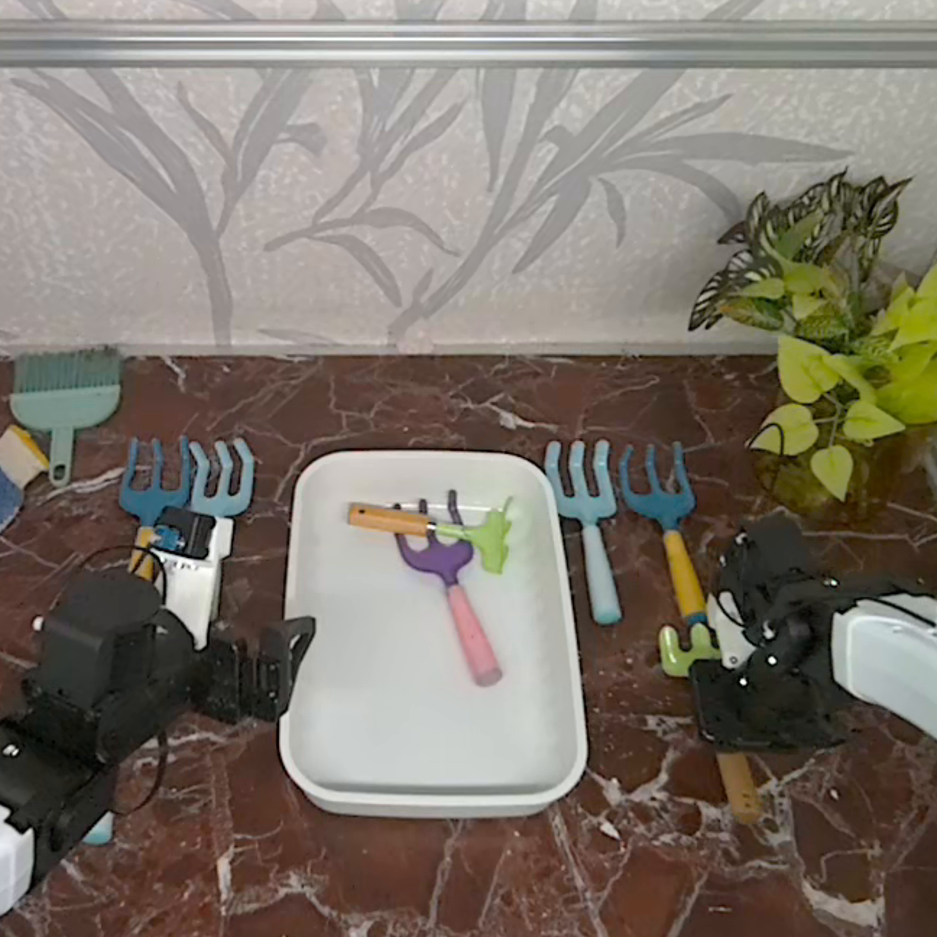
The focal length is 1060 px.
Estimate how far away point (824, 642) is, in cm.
66.2
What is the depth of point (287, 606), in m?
0.937
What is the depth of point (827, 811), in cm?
89.4
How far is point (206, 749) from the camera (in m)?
0.928
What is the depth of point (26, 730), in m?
0.640
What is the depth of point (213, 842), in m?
0.879
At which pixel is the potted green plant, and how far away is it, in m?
(872, 359), 0.908 m
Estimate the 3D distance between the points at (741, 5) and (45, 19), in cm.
62.8
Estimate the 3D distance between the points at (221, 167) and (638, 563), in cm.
57.9
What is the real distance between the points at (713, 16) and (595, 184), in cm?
19.8
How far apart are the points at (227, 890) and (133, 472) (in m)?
0.443
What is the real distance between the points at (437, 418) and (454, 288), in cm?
15.8
